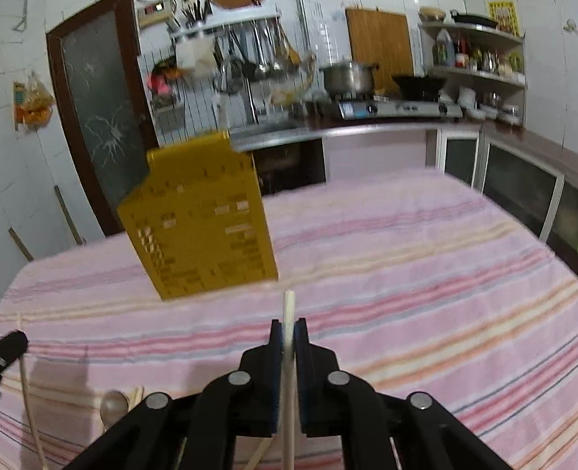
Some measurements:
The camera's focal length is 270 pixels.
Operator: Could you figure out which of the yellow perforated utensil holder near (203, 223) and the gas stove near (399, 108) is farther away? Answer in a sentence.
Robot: Out of the yellow perforated utensil holder near (203, 223) and the gas stove near (399, 108), the one further from the camera is the gas stove.
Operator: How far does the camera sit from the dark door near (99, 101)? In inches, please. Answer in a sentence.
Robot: The dark door near (99, 101) lies at roughly 46.1 in from the camera.
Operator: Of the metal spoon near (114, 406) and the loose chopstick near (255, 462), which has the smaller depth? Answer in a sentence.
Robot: Of the metal spoon near (114, 406) and the loose chopstick near (255, 462), the camera is closer to the loose chopstick.
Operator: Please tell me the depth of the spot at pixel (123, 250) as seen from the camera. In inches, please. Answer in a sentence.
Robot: Judging by eye, the spot at pixel (123, 250) is 16.4 in from the camera.
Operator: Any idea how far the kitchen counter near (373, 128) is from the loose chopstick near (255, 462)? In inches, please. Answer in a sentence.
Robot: The real-world distance between the kitchen counter near (373, 128) and the loose chopstick near (255, 462) is approximately 43.7 in.
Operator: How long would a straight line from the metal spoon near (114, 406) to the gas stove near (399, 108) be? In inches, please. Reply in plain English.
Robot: Straight-line distance, the metal spoon near (114, 406) to the gas stove near (399, 108): 52.1 in.
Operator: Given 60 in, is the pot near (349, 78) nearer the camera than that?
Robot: yes
